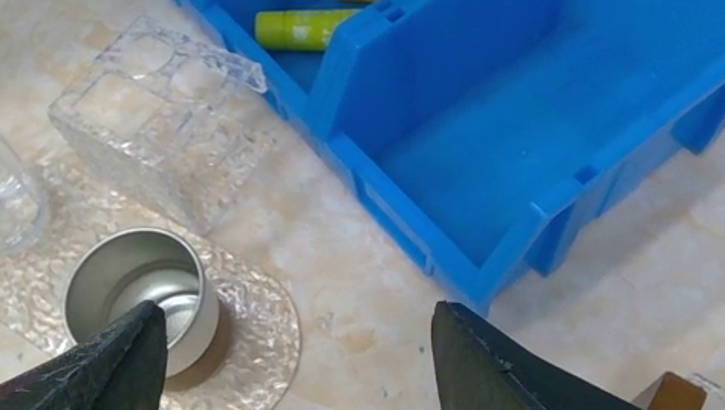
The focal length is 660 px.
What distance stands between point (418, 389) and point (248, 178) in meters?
0.19

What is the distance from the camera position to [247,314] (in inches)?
16.43

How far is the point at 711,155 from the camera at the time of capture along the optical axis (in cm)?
44.7

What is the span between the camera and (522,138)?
1.515 feet

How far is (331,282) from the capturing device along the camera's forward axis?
16.74 inches

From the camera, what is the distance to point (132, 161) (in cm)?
40.2

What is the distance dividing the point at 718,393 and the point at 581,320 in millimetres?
102

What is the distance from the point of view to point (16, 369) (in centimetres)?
41.3

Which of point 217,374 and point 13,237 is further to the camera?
point 13,237

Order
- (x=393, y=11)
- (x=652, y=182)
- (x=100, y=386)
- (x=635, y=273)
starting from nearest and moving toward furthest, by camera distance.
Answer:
(x=100, y=386)
(x=393, y=11)
(x=635, y=273)
(x=652, y=182)

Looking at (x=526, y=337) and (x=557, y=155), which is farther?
(x=557, y=155)

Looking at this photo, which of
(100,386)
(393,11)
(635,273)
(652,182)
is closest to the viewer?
(100,386)

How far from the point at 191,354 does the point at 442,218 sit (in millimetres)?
184

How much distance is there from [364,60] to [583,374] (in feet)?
0.72

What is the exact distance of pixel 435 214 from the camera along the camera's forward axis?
1.443ft

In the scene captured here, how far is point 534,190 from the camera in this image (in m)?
0.44

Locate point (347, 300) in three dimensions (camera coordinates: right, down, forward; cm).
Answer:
(-1.0, 6.0, 41.8)

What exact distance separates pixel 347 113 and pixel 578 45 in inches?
7.83

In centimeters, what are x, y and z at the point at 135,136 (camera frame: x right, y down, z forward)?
(-14.2, -4.3, 40.6)

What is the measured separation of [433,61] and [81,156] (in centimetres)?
24.9

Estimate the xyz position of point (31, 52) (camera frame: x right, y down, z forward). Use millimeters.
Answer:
(-285, -131, 553)

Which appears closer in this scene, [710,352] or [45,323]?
[710,352]

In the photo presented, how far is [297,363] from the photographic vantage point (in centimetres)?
40.0
